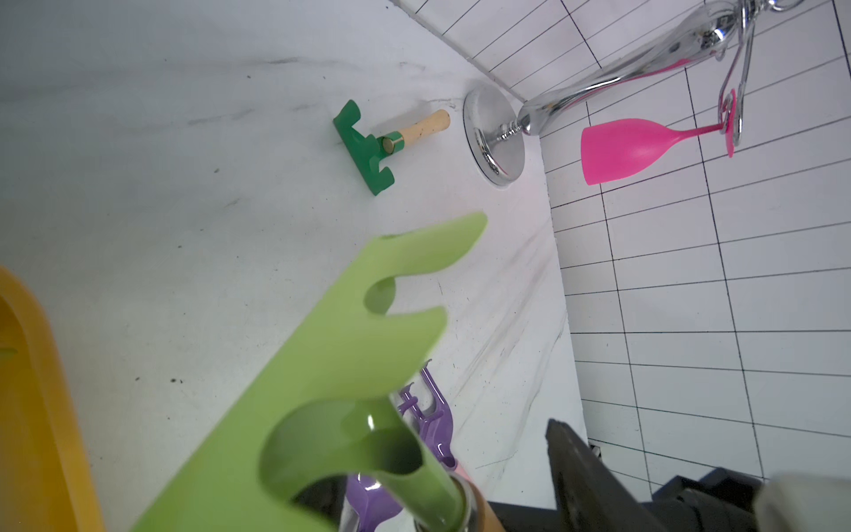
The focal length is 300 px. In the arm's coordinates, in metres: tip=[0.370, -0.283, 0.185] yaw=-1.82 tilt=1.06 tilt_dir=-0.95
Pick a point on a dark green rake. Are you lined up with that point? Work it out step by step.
Dark green rake: at (368, 147)
Where the gripper would land if lowered straight down: (252, 392)
Offset right in the picture ≈ 0.061 m
Offset up in the picture ≈ 0.196 m
Picture right, in the arm's axes = (cos(yaw), sin(yaw)) = (cos(-1.82), sin(-1.82)) = (-0.247, -0.969)
Picture up, in the arm's axes = (-sin(yaw), cos(yaw)) = (0.969, -0.247)
Move = offset right × picture right + offset up × picture up = 0.061 × (-0.247, -0.969) + 0.196 × (0.969, -0.247) = (0.175, -0.108) m
Target = tip + move = (0.370, -0.283) + (0.175, -0.108) = (0.545, -0.391) m
Length of the move = √(0.175² + (-0.108)²) = 0.206 m
Lined up (within 0.02 m)? 0.206 ≥ 0.02, so no
